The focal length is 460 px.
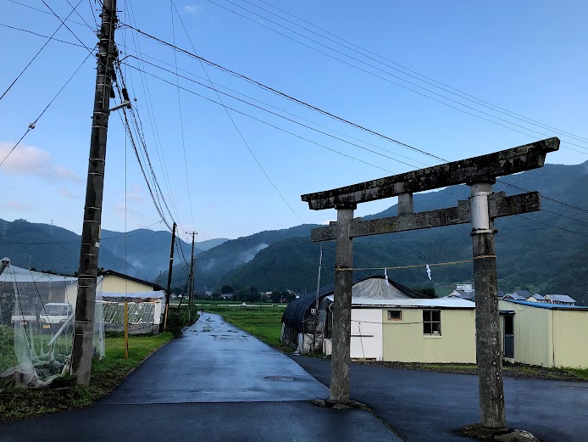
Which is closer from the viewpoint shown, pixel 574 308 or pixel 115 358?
pixel 115 358

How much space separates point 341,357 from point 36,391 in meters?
6.34

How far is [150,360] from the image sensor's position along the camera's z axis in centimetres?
1844

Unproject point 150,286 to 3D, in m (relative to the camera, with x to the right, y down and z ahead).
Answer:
(-14.03, 6.42, 45.51)

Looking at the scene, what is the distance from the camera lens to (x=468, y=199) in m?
8.51

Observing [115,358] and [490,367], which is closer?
[490,367]

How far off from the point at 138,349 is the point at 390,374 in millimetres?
11476

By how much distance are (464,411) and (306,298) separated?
20837mm

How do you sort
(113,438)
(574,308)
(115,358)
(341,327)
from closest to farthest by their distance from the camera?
(113,438), (341,327), (115,358), (574,308)

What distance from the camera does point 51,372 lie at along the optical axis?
35.4 ft

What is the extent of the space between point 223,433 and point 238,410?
1.86 m

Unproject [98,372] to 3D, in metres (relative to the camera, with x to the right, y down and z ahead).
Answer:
(-5.61, 4.35, 13.34)

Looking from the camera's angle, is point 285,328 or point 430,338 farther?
point 285,328

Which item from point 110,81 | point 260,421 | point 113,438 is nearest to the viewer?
point 113,438

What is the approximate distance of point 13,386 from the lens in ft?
31.4

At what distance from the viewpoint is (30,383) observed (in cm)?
980

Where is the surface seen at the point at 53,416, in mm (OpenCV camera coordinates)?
(-4250, 3473, 8209)

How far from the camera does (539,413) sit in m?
9.70

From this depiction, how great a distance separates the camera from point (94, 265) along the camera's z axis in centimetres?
1142

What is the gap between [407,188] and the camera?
952 cm

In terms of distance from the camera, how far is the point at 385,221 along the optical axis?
9868mm

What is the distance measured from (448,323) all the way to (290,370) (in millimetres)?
10342

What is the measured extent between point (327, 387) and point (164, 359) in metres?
8.80
